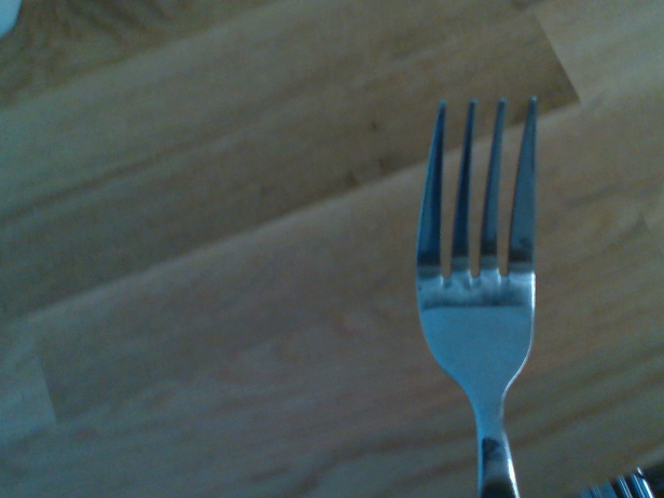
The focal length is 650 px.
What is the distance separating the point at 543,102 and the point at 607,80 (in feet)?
0.09

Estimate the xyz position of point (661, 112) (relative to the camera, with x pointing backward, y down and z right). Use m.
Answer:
(-0.258, -0.054, 0.129)

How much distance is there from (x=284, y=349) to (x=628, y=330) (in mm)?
130

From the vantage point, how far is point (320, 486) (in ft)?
0.81

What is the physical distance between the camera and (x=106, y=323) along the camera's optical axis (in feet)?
0.88

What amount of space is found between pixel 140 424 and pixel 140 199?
92mm

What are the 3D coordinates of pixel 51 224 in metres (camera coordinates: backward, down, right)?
(-0.280, -0.010, -0.119)

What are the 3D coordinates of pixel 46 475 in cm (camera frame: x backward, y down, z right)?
(-25.9, 8.9, -11.1)

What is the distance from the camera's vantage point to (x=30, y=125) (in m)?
0.29

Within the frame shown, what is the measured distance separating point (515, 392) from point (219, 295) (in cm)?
12.1

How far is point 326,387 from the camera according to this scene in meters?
0.25

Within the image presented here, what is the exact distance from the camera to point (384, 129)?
0.27 m

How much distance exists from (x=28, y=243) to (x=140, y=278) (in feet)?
0.17

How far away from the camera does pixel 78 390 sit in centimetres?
26.4

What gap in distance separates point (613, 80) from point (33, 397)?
26.5 centimetres

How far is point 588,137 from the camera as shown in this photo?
10.25 inches

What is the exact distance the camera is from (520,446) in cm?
24.1

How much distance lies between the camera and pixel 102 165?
28.3 centimetres
